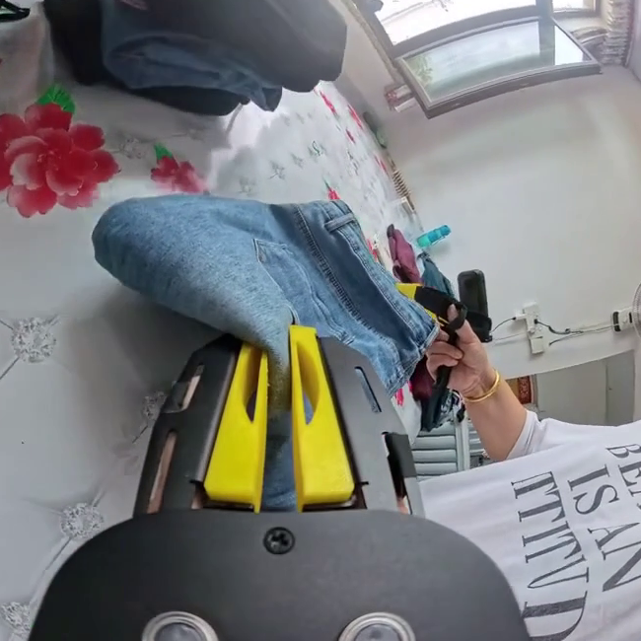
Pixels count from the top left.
### Which one is less deep in the scene, the point at (415, 189) or the point at (166, 383)?
The point at (166, 383) is the nearer one.

### Looking at this photo, what's the depth of the point at (505, 192) (cm)?
It's roughly 181.1 cm from the lens.

### Tell me how far into the scene the point at (454, 218) sits, measured from the camera. I need it in cm.
209.2 cm, roughly.

### Distance from the point at (119, 112) to the point at (342, 119) (cm)?
roughly 128.4 cm

### What distance is the point at (119, 112) from the camera at (cm)?
Somewhere near 22.6 cm.

### Is the point at (342, 119) more than 200 cm from where the picture was taken? (Y/N)
N

